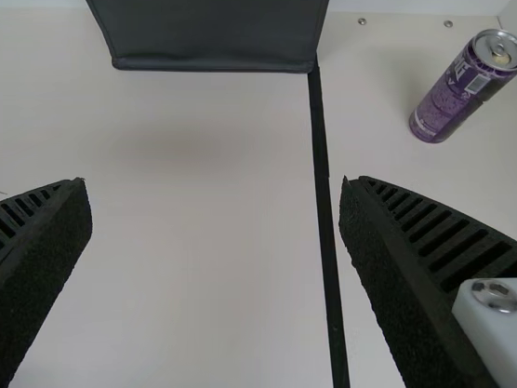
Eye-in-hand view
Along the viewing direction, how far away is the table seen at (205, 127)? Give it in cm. About 50.0 centimetres.
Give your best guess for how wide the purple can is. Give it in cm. About 5.5 centimetres.
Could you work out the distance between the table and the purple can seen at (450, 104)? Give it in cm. About 30.4 centimetres.
